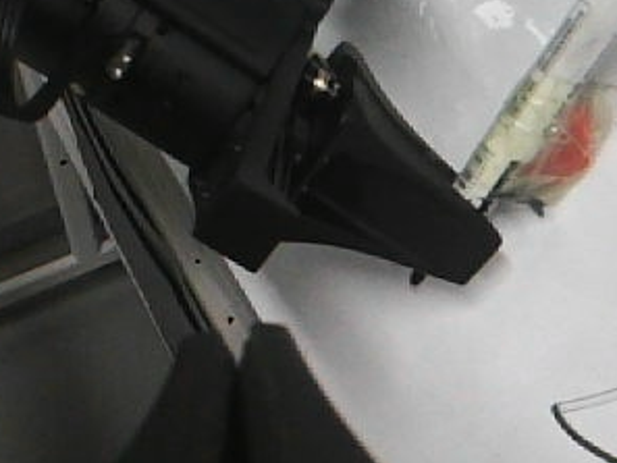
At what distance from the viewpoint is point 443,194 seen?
303 mm

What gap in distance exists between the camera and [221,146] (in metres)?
0.284

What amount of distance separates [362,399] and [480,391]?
1.88 inches

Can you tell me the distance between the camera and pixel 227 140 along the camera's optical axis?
0.281 meters

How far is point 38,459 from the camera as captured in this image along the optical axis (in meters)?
1.315

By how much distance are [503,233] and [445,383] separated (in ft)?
0.176

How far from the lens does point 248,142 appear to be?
26.4 cm

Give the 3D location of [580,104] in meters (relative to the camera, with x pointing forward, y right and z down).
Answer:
(0.312, 0.082, -0.039)

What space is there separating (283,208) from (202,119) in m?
0.038

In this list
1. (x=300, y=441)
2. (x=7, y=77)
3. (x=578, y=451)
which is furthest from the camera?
(x=578, y=451)

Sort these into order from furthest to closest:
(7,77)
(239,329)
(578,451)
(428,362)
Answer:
(239,329) > (428,362) > (578,451) > (7,77)

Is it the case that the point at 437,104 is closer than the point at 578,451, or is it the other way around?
the point at 578,451

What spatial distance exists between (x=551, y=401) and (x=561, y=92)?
0.307ft

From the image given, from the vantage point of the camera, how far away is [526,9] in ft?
1.109

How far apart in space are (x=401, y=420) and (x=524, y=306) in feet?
0.199

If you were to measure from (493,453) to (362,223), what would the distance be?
8.8cm

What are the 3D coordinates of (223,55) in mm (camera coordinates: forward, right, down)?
(278, -24, -49)

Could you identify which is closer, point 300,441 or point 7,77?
point 300,441

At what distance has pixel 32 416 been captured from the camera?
1.346 metres

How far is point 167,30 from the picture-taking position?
0.278m

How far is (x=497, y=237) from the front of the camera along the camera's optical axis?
0.318m

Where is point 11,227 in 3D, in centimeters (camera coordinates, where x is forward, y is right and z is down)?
(141.4, -41.7, -0.5)

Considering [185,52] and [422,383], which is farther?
[422,383]
